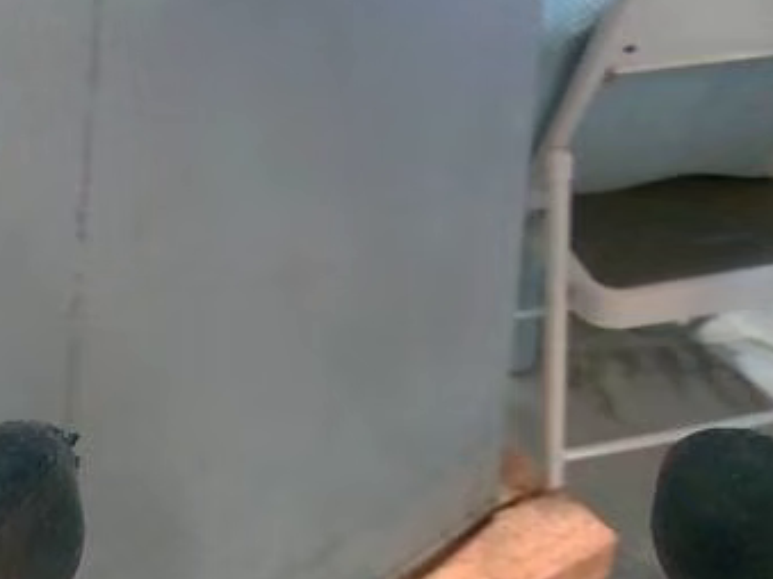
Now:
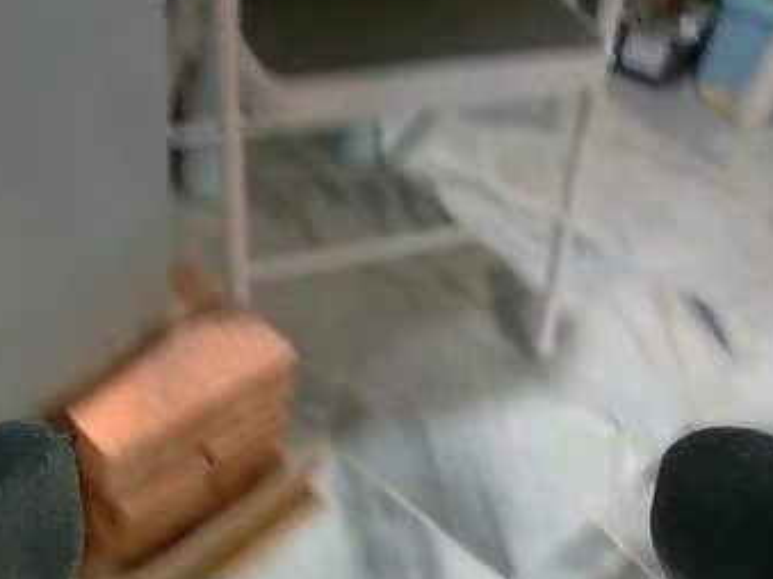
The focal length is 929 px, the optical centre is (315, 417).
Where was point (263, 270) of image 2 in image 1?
[579, 458]
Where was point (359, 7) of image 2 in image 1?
[680, 213]
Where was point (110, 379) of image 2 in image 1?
[443, 561]
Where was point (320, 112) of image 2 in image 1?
[644, 314]
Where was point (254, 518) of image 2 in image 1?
out of view
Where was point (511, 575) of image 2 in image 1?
out of view
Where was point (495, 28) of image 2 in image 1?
out of view
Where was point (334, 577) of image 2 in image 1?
out of view
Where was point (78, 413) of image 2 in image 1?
out of view
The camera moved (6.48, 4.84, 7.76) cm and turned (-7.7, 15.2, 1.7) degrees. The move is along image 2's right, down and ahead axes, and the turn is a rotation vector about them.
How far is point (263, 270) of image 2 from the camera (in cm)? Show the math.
Match in image 1: (579, 458)
Lens distortion: small
Corrected for the turn = (579, 458) rotated by (7.7, -15.2, -1.7) degrees = (325, 329)
Parallax in x = 325 - 263 = 62 px
Pixels from centre = 325 - 315 = 10 px
Depth = (focal length * move right - pixels from centre * move ahead) / parallax = (929 * 6.48 - 10 * 7.76) / 62 = (6019.92 - 77.6) / 62 = 5942.32 / 62 = 95.8 cm
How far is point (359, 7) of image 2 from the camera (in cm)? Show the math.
Match in image 1: (680, 213)
Lens distortion: small
Corrected for the turn = (680, 213) rotated by (7.7, -15.2, -1.7) degrees = (417, 88)
Parallax in y = 88 - 7 = 81 px
Pixels from centre = 88 - 417 = -329 px
Depth = (focal length * move down - pixels from centre * move ahead) / parallax = (929 * 4.84 - (-329) * 7.76) / 81 = (4496.36 - (-2553.04)) / 81 = 7049.4 / 81 = 87.0 cm
